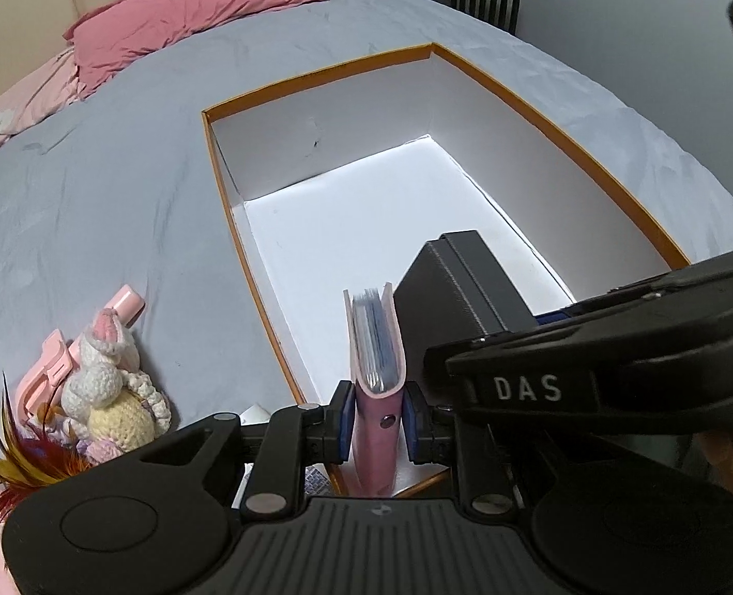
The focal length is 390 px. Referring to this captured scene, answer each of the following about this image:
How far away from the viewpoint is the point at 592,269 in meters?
0.232

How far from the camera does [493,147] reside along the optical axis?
0.283 metres

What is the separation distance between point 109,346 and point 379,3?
867mm

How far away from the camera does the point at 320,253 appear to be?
0.991 ft

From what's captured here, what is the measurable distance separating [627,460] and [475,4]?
4.285 feet

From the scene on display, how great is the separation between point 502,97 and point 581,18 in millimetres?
1062

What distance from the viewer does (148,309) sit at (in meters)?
0.288

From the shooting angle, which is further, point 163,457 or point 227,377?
point 227,377

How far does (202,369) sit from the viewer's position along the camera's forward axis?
258 millimetres

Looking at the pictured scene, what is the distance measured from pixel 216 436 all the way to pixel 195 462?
0.012 metres

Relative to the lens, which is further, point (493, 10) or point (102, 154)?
point (493, 10)

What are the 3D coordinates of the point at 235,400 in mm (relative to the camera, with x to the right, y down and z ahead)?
(-90, 69, 245)

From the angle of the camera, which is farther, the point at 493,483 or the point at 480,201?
the point at 480,201

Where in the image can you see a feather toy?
(32, 461)

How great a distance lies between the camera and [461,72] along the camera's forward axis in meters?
0.266

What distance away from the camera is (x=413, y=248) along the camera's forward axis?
299mm

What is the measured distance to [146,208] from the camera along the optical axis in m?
0.356

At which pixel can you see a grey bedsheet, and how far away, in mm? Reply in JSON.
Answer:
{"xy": [94, 203], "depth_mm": 376}

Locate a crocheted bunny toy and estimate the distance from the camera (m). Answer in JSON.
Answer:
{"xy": [110, 394], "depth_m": 0.190}

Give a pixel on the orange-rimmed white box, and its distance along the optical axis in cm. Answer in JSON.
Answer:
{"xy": [327, 71], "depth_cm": 26.0}

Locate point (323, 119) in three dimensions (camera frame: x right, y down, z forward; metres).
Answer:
(-0.037, -0.151, 0.298)

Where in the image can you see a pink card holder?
(376, 353)

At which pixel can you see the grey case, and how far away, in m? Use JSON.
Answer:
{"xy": [461, 285], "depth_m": 0.166}
